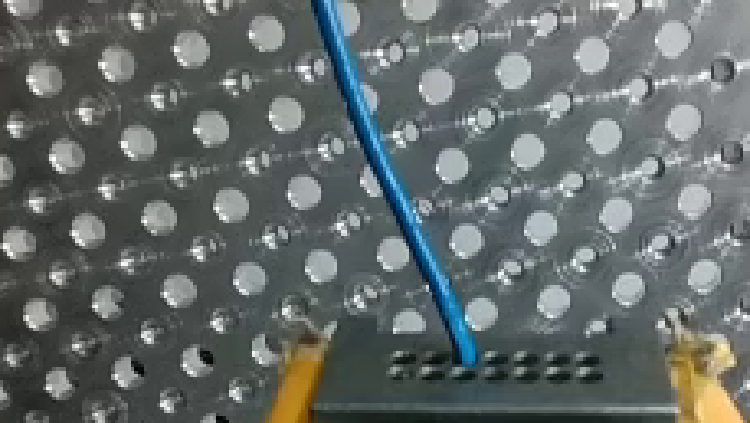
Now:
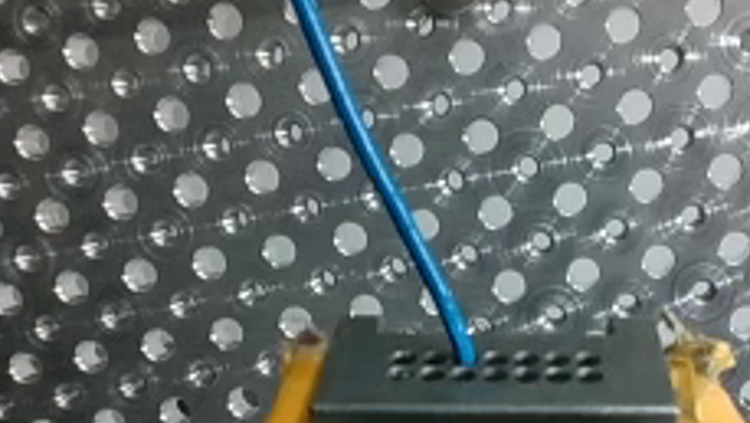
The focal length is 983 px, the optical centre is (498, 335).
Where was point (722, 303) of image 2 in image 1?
[681, 256]
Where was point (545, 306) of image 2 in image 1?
[503, 260]
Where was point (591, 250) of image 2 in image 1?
[548, 204]
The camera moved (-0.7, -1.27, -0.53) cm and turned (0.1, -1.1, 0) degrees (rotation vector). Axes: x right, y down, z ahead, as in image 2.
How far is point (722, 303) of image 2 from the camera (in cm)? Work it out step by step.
In image 1: (681, 256)
Lens distortion: small
With the camera's turn undone = (681, 256) rotated by (-0.1, 1.1, 0) degrees = (701, 257)
Disparity in y = 257 − 303 = -46 px
Pixels from centre = 257 − 335 = -78 px
Depth = (focal length × move down − pixels from centre × move ahead) ÷ disparity = (983 × (-1.27) − (-78) × (-0.53)) ÷ (-46) = (-1248.41 − 41.34) ÷ (-46) = -1289.75 ÷ (-46) = 28.0 cm
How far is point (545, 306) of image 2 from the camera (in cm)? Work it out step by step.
In image 1: (503, 260)
Lens distortion: small
With the camera's turn undone = (503, 260) rotated by (-0.1, 1.1, 0) degrees = (522, 262)
Disparity in y = 262 − 306 = -44 px
Pixels from centre = 262 − 335 = -73 px
Depth = (focal length × move down − pixels from centre × move ahead) ÷ disparity = (983 × (-1.27) − (-73) × (-0.53)) ÷ (-44) = (-1248.41 − 38.69) ÷ (-44) = -1287.1 ÷ (-44) = 29.3 cm
